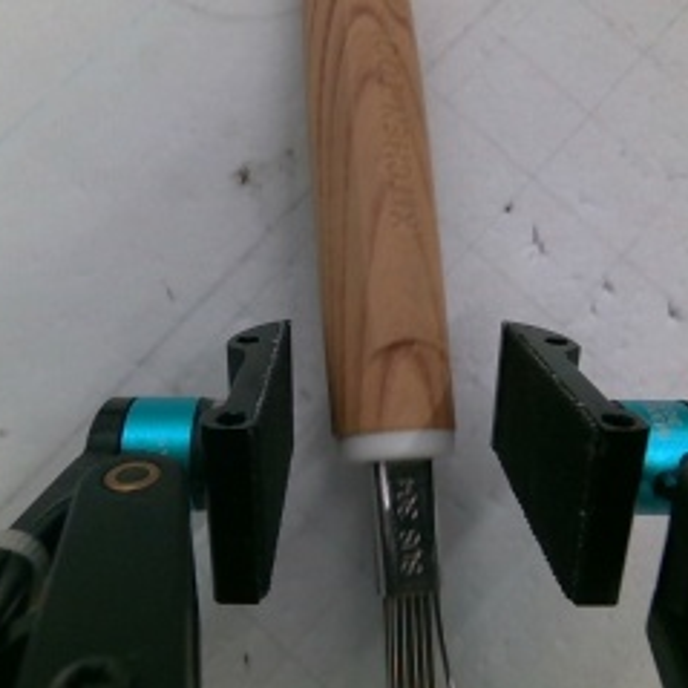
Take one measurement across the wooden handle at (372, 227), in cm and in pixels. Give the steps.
Actual span ≈ 2.2 cm
Opposite edges: (319, 232), (436, 222)
Apparent span = √((436 - 319)² + (232 - 222)²) = 117 px
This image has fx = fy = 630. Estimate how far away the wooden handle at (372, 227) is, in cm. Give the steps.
Distance = focal length × actual span / apparent span = 630 × 2.2 / 117 = 11.8 cm
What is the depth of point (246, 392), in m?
0.07
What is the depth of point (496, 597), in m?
0.11
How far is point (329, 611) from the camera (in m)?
0.11
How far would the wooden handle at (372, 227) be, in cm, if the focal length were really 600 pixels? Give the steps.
Distance = focal length × actual span / apparent span = 600 × 2.2 / 117 = 11.3 cm
